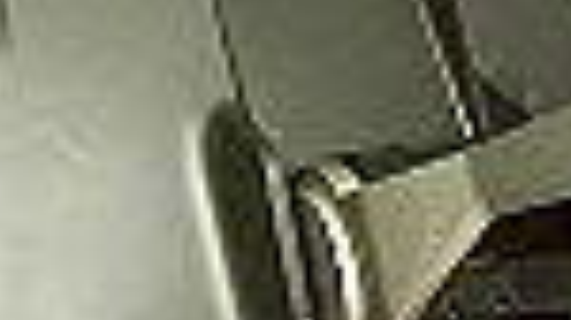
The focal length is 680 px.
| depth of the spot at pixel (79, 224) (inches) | 15.6 |
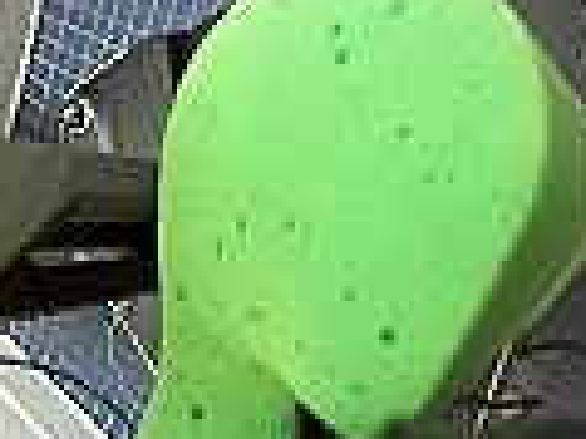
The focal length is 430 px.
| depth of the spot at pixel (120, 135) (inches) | 22.9 |
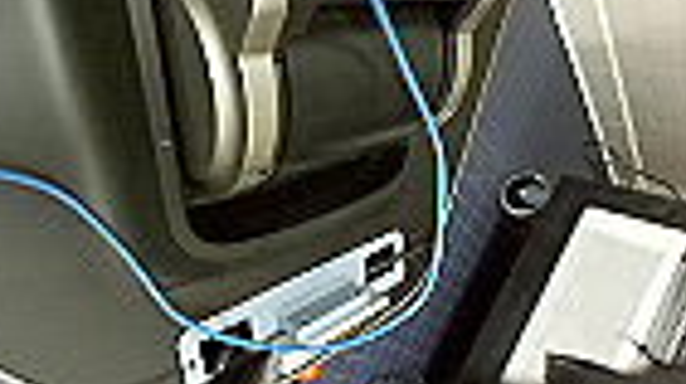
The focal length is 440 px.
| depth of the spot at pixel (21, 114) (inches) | 8.1 |
